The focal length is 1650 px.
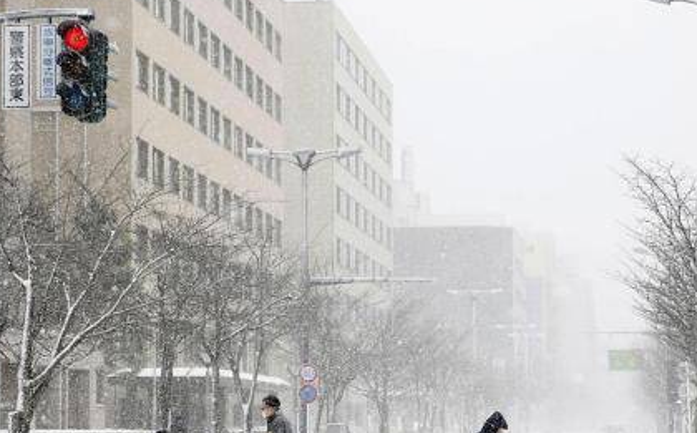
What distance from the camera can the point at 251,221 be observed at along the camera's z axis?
245 ft

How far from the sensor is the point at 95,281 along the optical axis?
31480 millimetres

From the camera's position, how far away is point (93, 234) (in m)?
33.1

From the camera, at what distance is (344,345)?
64.0 meters

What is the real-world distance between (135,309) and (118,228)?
1.50 metres

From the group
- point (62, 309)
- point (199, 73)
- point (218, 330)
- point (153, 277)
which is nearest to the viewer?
point (62, 309)

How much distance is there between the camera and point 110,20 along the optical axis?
63054 mm

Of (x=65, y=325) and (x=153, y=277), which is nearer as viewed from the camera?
(x=65, y=325)

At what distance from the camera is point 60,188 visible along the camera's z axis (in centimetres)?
4905

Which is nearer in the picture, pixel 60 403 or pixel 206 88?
pixel 60 403

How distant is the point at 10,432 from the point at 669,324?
1302cm

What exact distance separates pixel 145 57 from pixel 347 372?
14.8m

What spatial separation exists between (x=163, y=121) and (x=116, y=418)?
40.1 ft

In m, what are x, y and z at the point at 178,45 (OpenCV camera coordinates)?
(-7.20, -7.24, 69.89)

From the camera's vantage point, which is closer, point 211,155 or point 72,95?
point 72,95

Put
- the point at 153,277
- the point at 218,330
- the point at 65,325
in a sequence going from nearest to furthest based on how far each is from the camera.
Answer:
the point at 65,325 < the point at 218,330 < the point at 153,277

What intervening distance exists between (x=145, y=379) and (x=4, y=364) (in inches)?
512

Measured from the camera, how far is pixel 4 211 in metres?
31.2

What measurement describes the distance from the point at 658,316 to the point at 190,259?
13887 mm

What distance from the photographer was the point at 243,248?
49271 millimetres

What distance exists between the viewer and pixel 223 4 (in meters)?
78.5

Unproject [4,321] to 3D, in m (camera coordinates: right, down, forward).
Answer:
(-6.85, 2.08, 32.78)

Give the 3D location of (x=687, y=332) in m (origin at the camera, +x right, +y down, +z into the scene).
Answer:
(6.11, 2.09, 29.79)
